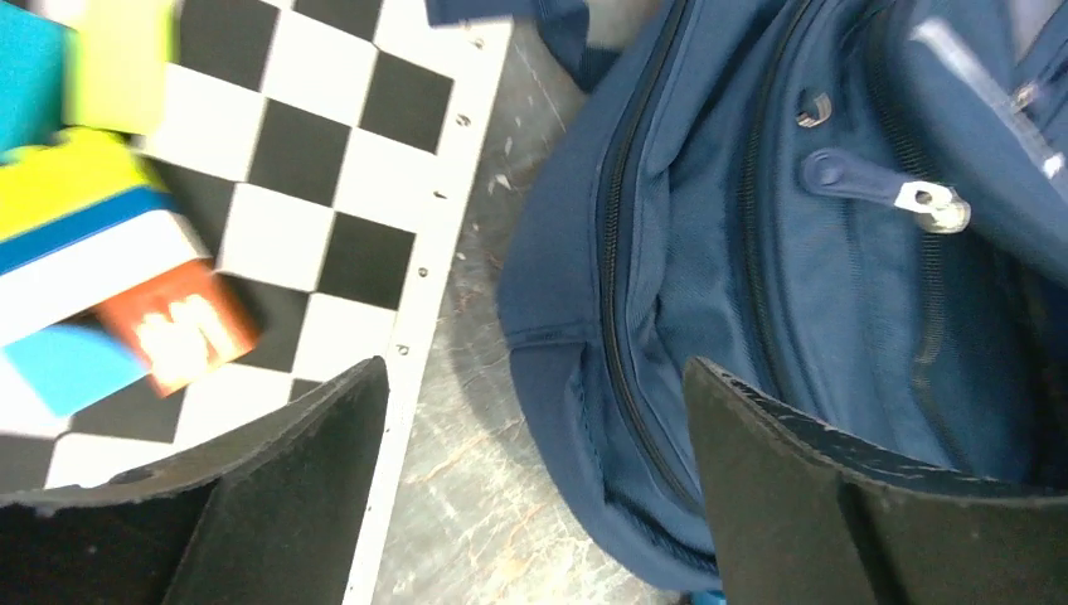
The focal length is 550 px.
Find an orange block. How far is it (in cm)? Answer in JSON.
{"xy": [175, 318], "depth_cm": 18.8}
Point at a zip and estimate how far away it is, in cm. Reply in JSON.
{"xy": [625, 138], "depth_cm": 18.9}
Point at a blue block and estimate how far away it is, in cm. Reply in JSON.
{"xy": [32, 37], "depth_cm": 17.5}
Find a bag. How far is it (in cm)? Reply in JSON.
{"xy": [795, 219], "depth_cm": 17.0}
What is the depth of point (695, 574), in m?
0.23
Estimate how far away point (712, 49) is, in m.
0.20
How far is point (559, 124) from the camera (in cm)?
27.2
